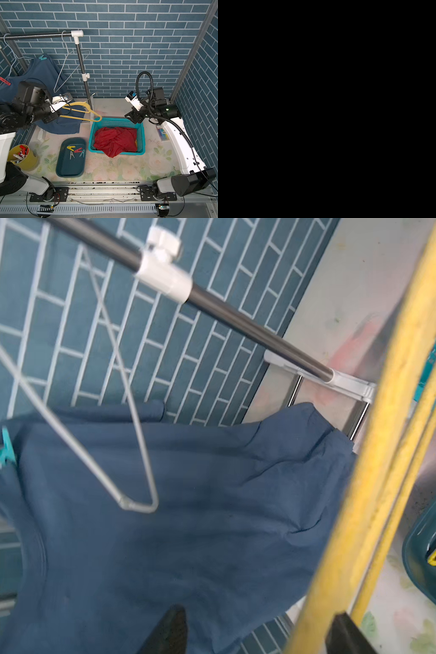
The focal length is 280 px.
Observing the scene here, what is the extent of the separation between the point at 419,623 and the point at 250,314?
1.942ft

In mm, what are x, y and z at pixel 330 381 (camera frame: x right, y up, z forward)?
(204, 91, 492)

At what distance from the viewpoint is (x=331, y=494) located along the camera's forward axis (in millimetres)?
478

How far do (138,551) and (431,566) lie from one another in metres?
0.411

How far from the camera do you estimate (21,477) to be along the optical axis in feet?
1.195

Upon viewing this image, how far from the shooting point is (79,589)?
12.26 inches

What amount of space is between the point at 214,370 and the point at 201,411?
0.090 meters

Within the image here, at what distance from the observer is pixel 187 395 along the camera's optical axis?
2.010ft

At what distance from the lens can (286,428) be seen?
0.578 meters

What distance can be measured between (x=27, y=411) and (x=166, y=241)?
395 mm

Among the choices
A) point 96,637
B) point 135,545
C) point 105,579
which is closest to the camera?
point 96,637

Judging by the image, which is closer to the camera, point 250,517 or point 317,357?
point 250,517

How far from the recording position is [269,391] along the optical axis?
0.677 metres

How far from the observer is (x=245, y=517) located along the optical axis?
48.4cm

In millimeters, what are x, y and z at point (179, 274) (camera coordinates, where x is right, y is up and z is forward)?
(-32, 134, 267)

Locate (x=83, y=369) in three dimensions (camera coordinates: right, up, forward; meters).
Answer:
(-0.208, 0.098, 0.491)

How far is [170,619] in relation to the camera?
87 mm

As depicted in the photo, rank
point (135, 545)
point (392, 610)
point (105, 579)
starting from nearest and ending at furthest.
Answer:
1. point (105, 579)
2. point (135, 545)
3. point (392, 610)

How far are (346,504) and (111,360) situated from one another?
1.641ft

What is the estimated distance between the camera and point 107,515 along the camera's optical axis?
37.5 cm

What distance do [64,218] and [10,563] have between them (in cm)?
52.0

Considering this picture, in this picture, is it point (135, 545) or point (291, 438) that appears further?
point (291, 438)

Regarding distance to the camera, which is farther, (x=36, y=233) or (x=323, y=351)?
(x=323, y=351)
